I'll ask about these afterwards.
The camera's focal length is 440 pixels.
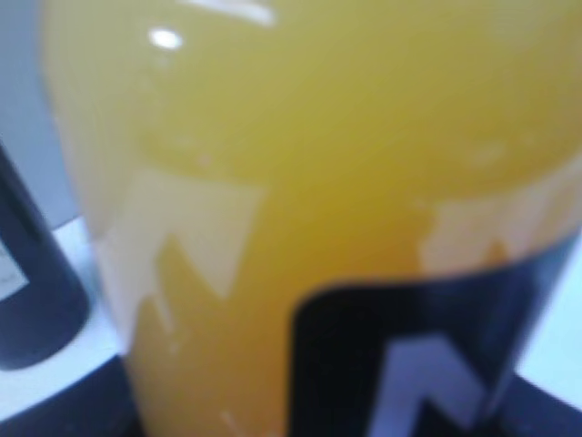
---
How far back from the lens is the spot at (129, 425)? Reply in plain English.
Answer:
The spot at (129, 425) sits about 6.7 cm away.
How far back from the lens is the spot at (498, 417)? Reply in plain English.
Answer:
6.6 cm, roughly.
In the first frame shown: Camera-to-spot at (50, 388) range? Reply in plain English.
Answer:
20.2 cm from the camera.
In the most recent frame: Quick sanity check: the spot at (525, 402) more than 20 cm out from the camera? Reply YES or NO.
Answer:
NO
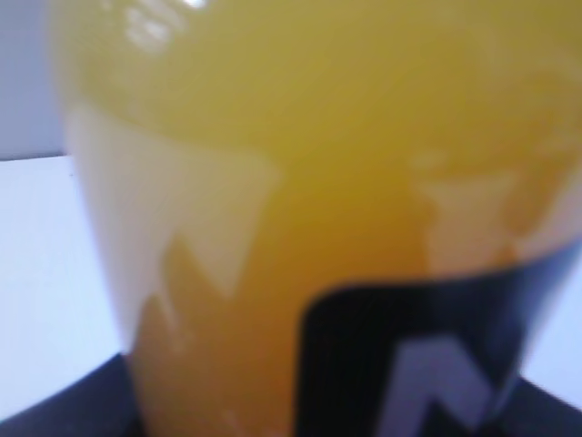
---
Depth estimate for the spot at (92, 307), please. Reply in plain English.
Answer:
14.6 cm or so.
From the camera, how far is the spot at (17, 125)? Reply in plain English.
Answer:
Looks like 23.1 cm.
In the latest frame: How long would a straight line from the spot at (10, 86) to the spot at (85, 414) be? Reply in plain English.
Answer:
It's about 20.9 cm.
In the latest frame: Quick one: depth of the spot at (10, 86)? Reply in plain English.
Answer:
22.1 cm, roughly.
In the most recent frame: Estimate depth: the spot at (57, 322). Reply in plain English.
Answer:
Somewhere near 14.0 cm.
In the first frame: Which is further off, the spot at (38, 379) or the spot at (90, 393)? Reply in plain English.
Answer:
The spot at (38, 379) is farther.
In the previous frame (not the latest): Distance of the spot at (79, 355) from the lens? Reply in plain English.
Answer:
It's about 21.4 cm away.
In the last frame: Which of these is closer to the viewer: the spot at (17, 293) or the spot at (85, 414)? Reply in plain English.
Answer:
Closer: the spot at (85, 414)
